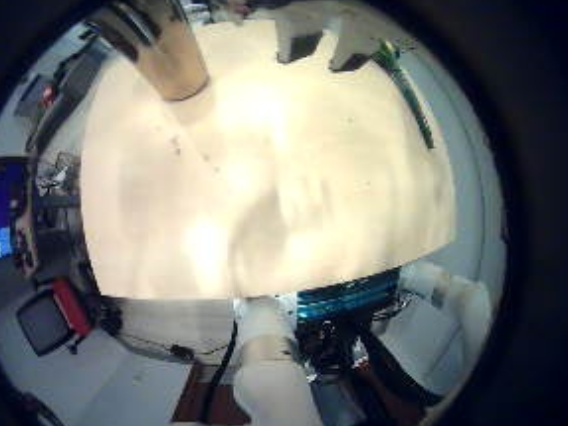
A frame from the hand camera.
- does the camera sit more than 20 cm from the point at [137, 359]
Answer in JSON.
- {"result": true}
- How far is the point at [177, 131] from the point at [289, 131] (cm)? Answer in JSON.
- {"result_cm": 19.6}
- What's the range from the camera to the point at [274, 298] (cm)? Answer in JSON.
- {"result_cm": 26.8}
- What distance separates the point at [137, 359] from the point at [165, 121] (cm)? Answer in JSON.
- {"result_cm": 226.0}
- I want the one farther from the camera, the point at [177, 131] or the point at [349, 290]. Answer in JSON.
- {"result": "point at [349, 290]"}
- Checking: how far is the point at [167, 111] from my camera right now (cm)? Answer in JSON.
- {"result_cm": 19.7}
- Tell me the distance from the viewpoint to the point at [165, 121]. I need it in cm. Answer in JSON.
- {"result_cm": 19.6}
